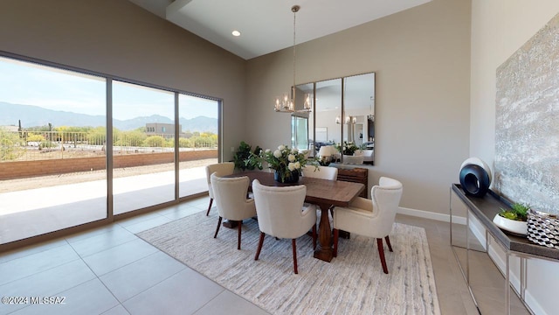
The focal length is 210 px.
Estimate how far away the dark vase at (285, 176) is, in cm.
295.5
